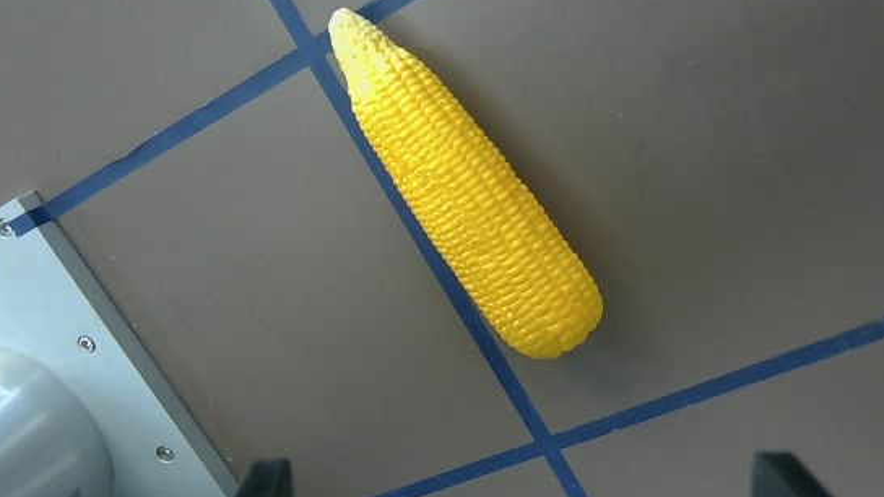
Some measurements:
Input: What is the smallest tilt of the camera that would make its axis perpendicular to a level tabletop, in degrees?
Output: 26
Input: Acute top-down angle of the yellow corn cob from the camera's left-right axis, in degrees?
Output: 52
